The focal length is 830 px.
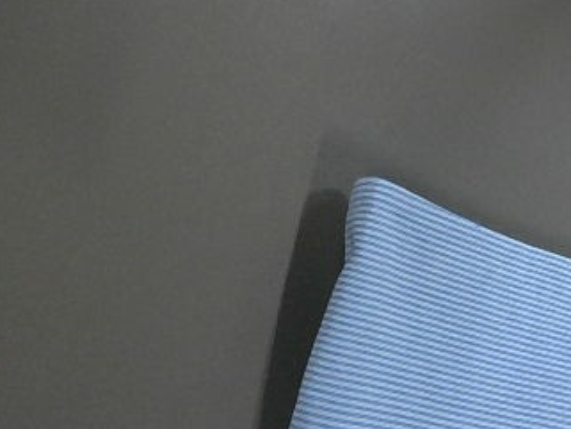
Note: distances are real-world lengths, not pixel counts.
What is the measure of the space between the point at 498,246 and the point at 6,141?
0.620 ft

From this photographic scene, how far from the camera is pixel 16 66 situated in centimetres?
26.0

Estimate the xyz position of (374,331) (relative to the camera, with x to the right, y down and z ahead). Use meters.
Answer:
(0.032, 0.042, 0.301)

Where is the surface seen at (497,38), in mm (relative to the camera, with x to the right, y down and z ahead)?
(92, -77, 349)

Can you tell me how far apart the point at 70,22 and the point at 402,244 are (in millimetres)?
138

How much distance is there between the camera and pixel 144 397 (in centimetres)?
27.2

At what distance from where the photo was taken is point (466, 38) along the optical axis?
0.34m

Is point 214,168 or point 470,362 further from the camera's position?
point 470,362

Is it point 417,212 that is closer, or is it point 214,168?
point 214,168

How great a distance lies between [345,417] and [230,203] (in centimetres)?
8.4

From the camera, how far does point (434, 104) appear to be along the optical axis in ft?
1.09

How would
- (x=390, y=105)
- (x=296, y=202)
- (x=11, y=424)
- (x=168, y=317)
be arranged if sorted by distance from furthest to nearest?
(x=390, y=105)
(x=296, y=202)
(x=168, y=317)
(x=11, y=424)

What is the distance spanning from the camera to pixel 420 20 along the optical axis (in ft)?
1.08

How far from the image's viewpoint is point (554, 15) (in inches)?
14.41

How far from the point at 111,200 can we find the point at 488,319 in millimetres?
156

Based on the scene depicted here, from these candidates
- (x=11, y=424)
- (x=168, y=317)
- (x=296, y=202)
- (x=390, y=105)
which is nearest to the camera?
(x=11, y=424)

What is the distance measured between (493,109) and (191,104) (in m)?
0.14

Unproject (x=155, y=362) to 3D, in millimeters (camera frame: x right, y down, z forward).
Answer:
(-40, 46, 274)

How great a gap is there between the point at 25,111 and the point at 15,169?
1.8 cm

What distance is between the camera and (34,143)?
0.26 m

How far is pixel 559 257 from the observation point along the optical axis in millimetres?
348

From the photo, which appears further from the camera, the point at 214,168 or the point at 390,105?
the point at 390,105

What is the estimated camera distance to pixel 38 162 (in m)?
0.26
